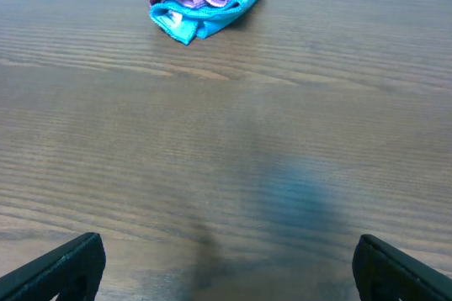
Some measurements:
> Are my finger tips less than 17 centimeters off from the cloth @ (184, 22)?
No
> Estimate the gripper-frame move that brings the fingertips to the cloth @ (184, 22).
Left 5.0 centimeters, then up 6.8 centimeters, then forward 29.1 centimeters
